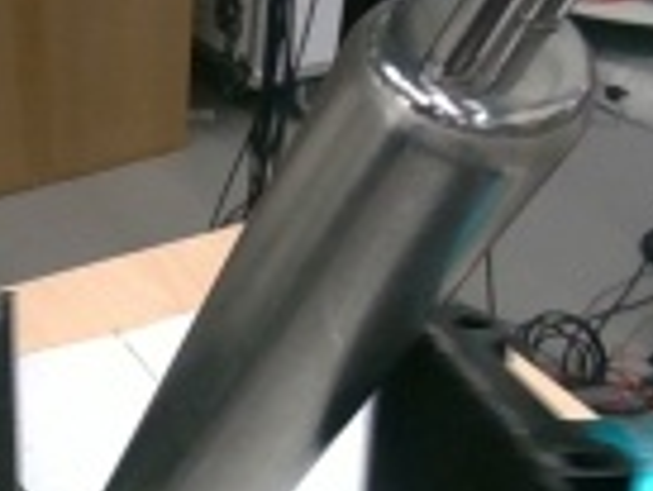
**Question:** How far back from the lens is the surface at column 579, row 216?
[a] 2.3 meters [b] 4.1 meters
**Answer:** a

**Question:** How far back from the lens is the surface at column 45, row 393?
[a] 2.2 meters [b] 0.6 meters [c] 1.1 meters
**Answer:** b

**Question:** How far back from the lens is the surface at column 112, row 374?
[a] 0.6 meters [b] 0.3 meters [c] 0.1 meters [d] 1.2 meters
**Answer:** a

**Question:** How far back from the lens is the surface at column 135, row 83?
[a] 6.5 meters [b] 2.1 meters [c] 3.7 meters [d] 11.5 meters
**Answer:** b

